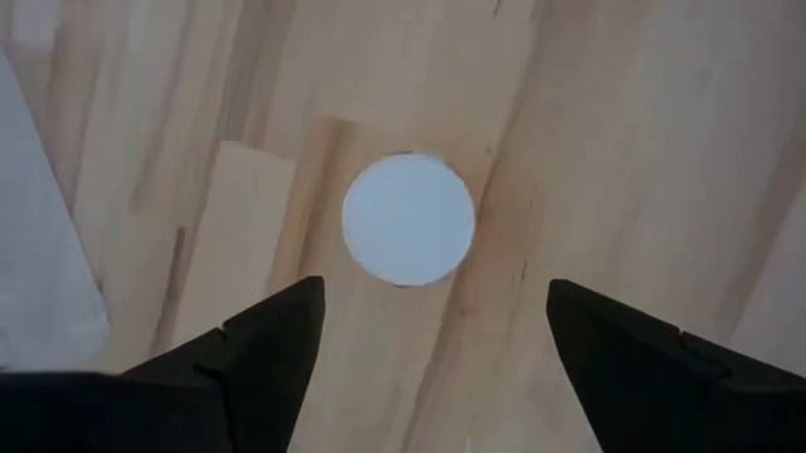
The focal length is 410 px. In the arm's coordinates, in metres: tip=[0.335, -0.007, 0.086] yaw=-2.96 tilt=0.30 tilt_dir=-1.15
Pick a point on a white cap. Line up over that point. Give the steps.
White cap: pixel (407, 212)
Spot straight below the gripper: (442, 280)
Offset right in the image ≈ -0.012 m
Offset up in the image ≈ 0.024 m
Image right, in the arm's axes = (cos(yaw), sin(yaw)) = (cos(-2.96), sin(-2.96)) = (-0.984, -0.181)
Image up, in the arm's axes = (-sin(yaw), cos(yaw)) = (0.181, -0.984)
Move = offset right × image right + offset up × image up = -0.012 × (-0.984, -0.181) + 0.024 × (0.181, -0.984) = (0.016, -0.021) m
New position = tip + move = (0.335, -0.007) + (0.016, -0.021) = (0.351, -0.028) m
Distance to move = √(0.016² + (-0.021)²) = 0.026 m
Lined up before moving (within 0.02 m)? 0.026 ≥ 0.02, so no
